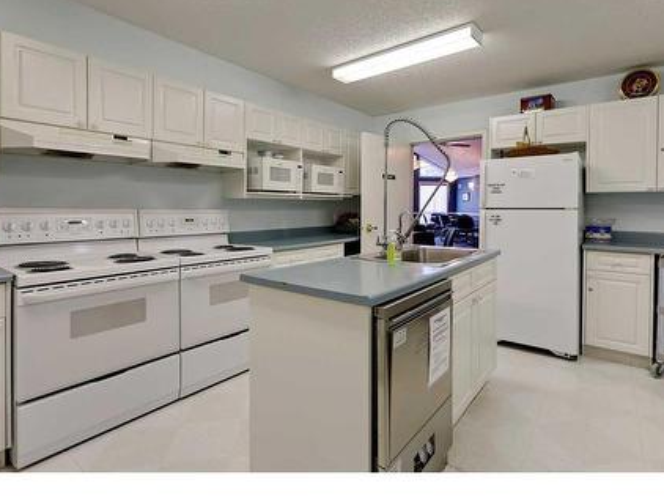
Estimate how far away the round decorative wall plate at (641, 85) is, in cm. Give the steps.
Opposite edges: (619, 84), (659, 84)
Real span ≈ 33.2 cm
Span in pixels = 659 − 619 = 40 px
Focal length ≈ 380 px
Distance = focal length × real span / span in pixels = 380 × 33.2 / 40 = 315.4 cm
